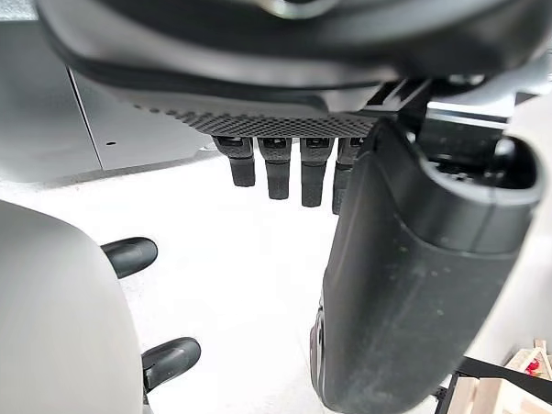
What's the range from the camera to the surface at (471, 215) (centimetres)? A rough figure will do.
5 centimeters
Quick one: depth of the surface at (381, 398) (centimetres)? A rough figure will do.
7 centimeters
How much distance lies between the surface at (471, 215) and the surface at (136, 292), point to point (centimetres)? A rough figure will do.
60 centimeters
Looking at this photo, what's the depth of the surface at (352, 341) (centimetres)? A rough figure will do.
7 centimeters
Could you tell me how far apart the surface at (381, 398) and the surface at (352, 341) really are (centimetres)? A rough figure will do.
2 centimeters
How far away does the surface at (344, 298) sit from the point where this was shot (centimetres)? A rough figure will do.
7 centimeters
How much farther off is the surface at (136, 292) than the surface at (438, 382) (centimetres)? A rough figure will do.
47 centimeters
